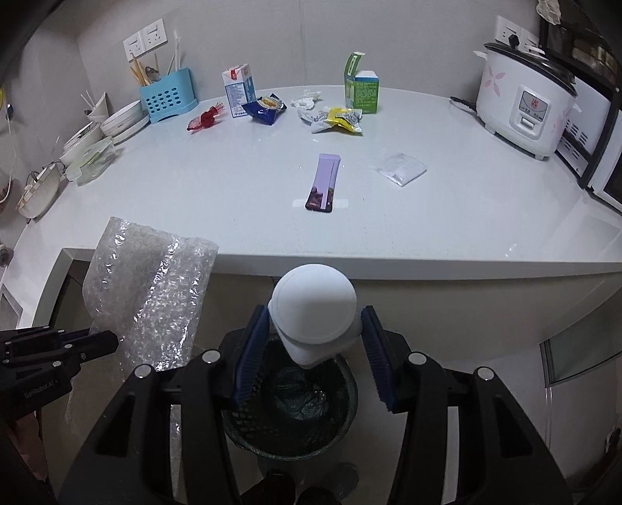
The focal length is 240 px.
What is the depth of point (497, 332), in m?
0.44
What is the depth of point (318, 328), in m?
0.09
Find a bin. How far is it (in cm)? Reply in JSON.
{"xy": [292, 408], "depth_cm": 59.2}
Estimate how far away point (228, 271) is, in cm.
24.0
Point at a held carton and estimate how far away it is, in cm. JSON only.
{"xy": [315, 319], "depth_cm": 9.5}
